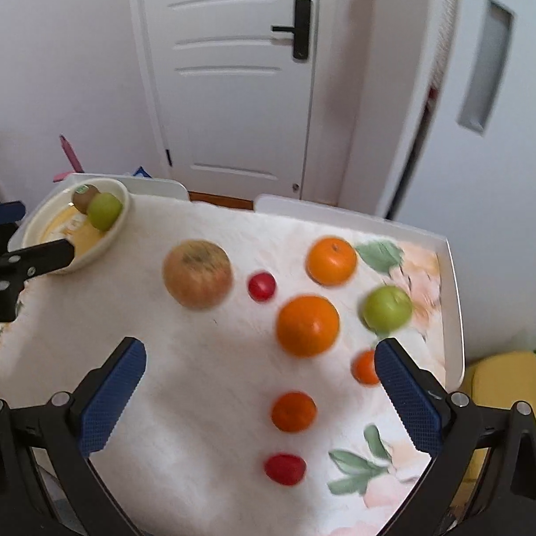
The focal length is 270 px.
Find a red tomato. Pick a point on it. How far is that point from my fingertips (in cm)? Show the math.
Where the fingertips would meet: pixel (260, 338), depth ≈ 12.9 cm
Red tomato: pixel (261, 284), depth ≈ 28.2 cm
Forward = object depth - fingertip depth = 28.2 - 12.9 = 15.3 cm
Right of the fingertips ≈ 0.2 cm
Down from the fingertips ≈ -1.5 cm
Distance = √(forward² + right² + down²) = √(15.3² + 0.2² + (-1.5)²) = 15.4 cm
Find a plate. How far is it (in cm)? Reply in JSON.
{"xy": [58, 220], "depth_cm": 37.5}
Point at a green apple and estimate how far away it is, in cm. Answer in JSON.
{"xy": [386, 310], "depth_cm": 24.1}
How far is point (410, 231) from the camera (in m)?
0.314
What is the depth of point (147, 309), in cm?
28.9
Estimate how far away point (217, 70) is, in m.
0.948
